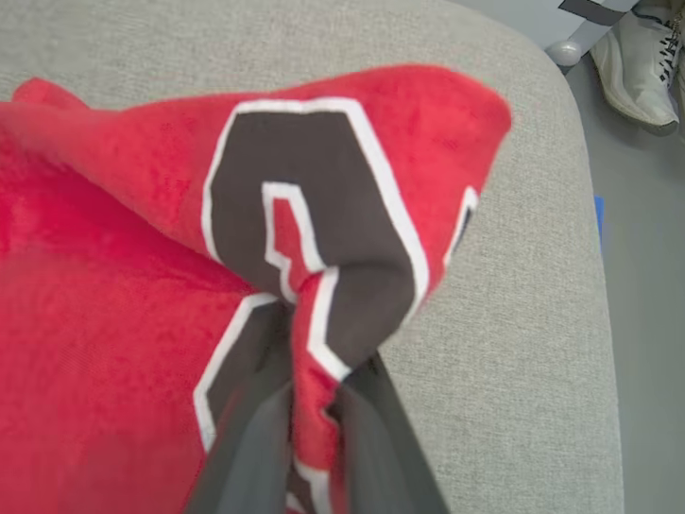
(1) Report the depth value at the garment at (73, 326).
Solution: 120 mm
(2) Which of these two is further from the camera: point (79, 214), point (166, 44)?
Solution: point (166, 44)
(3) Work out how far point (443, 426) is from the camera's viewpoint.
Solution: 227 mm
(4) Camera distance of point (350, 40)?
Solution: 288 mm
